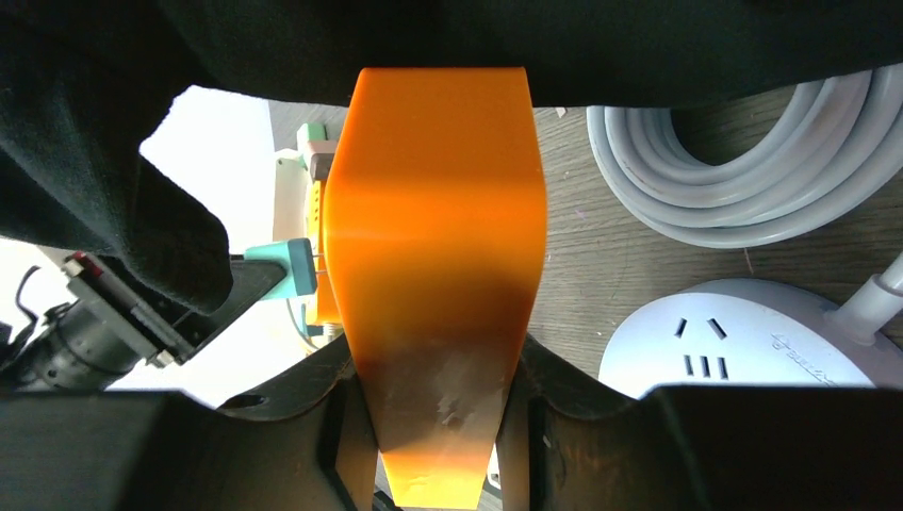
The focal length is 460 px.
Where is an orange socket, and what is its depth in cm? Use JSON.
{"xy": [437, 213], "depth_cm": 6.5}
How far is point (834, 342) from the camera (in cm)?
13.3
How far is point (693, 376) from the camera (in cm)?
16.9
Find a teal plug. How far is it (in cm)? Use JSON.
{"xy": [301, 268], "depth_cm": 32.8}
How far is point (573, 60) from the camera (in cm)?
10.7
